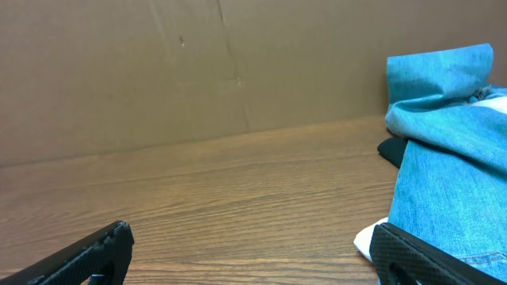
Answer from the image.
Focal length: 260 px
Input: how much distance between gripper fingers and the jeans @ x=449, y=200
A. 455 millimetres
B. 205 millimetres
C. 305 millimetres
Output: C
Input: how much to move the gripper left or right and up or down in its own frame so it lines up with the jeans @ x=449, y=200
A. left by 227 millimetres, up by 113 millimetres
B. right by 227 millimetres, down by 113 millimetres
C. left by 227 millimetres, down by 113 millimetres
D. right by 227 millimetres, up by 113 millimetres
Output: B
